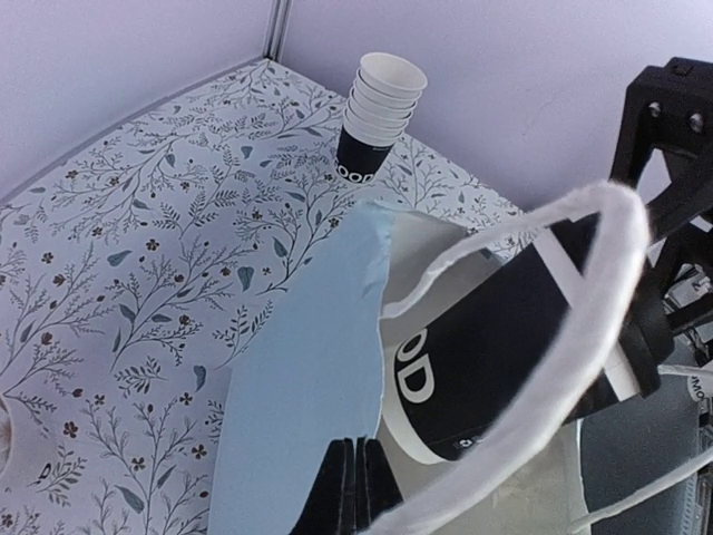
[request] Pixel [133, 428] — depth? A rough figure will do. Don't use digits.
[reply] Thirty centimetres
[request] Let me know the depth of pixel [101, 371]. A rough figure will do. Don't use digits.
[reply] Thirty-two centimetres
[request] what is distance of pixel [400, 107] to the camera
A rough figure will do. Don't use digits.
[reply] Forty-five centimetres
